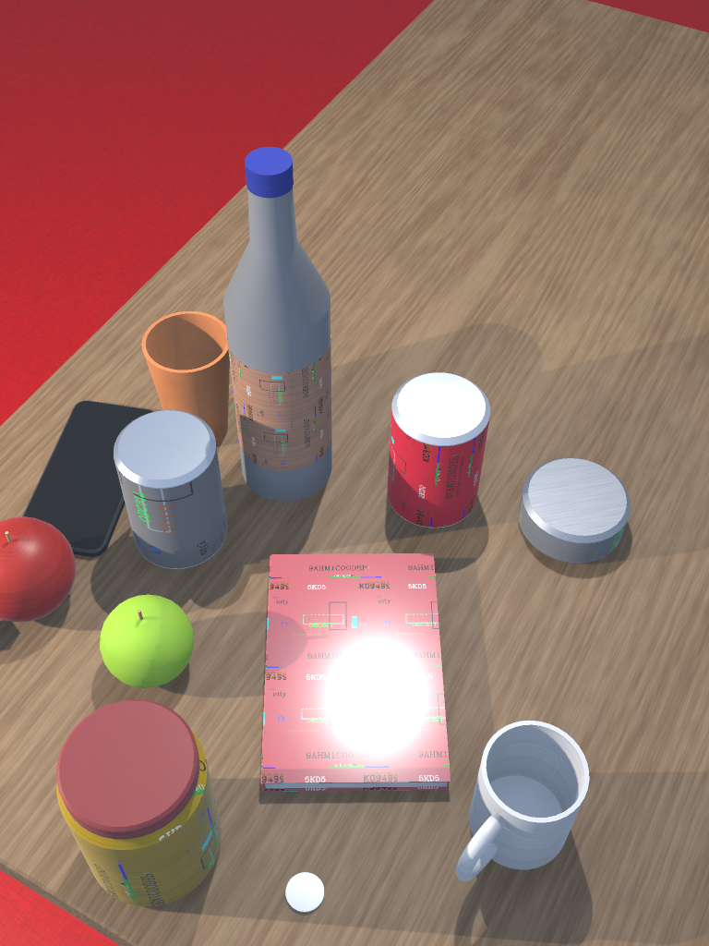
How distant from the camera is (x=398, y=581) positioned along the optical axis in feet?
2.704

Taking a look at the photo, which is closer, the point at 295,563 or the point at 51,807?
the point at 51,807

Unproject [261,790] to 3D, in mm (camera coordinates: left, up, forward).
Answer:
(63, -214, 731)

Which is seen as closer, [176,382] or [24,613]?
[24,613]

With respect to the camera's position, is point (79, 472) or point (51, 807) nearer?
point (51, 807)

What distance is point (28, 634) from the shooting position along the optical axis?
31.83 inches

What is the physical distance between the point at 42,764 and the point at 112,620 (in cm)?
10.8

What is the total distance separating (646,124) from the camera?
123.6 centimetres

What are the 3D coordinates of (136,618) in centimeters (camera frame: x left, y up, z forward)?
(15.1, -10.0, 74.8)

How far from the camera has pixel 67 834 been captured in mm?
714

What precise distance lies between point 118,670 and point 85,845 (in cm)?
15.1

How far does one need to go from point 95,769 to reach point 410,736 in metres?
0.228

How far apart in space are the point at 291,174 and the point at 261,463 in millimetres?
254

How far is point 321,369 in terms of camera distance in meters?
0.793

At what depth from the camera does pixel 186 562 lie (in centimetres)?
83.6

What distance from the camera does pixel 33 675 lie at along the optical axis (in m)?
0.787

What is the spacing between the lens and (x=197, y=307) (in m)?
1.036
